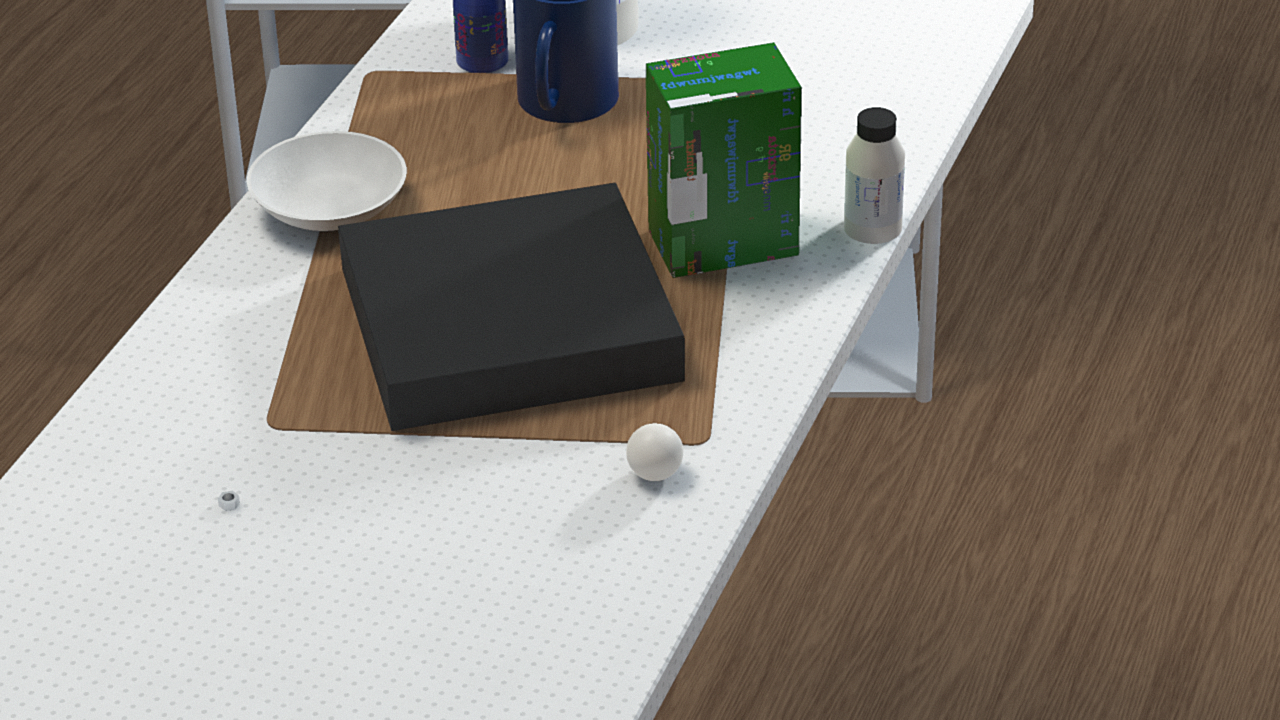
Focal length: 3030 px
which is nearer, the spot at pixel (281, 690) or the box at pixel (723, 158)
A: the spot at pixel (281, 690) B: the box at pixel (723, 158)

A

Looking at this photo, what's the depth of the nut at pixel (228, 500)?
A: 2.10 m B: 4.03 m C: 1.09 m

A

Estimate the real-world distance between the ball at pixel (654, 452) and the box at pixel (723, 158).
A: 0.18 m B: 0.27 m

B

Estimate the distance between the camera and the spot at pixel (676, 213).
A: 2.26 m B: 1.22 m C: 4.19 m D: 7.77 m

A

